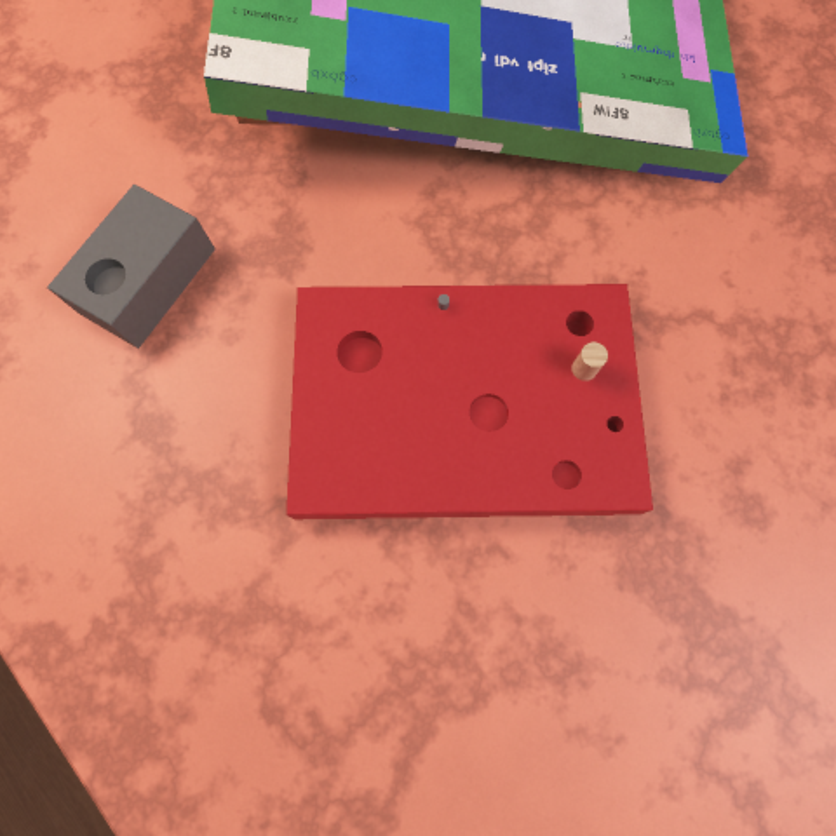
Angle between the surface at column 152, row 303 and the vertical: 0 degrees
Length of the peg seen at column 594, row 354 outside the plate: 18 mm
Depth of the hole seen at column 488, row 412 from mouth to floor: 4 mm
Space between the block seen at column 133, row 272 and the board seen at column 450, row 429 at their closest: 55 mm
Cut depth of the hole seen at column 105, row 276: 8 mm
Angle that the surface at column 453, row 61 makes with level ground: 10 degrees
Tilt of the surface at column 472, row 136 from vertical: 0 degrees
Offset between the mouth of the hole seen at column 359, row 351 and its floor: 8 mm
